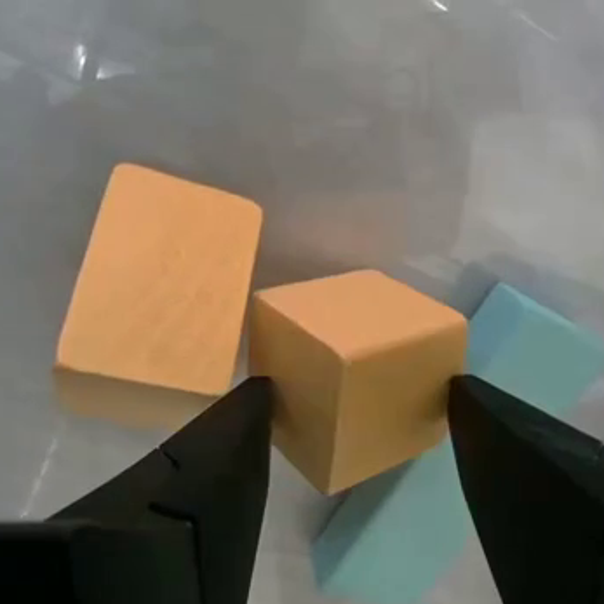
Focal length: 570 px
**If someone blew on the teal block at (531, 340) from the side facing the middle of the photo, which way would it drift in the image, left or right?**
right

**If the image were flipped left-to-right, on which side of the orange cube at (355, 364) would the teal block at (531, 340) be, right or left?**
left

**Drawing a vertical line through the orange cube at (355, 364), how many of the flat orange block at (159, 277) and the orange cube at (355, 364) lie strictly to its left in the picture: none or one?**
one

**Would a gripper starting at the left edge of the image have more or less risk of hitting the flat orange block at (159, 277) than one at the right edge?**
more

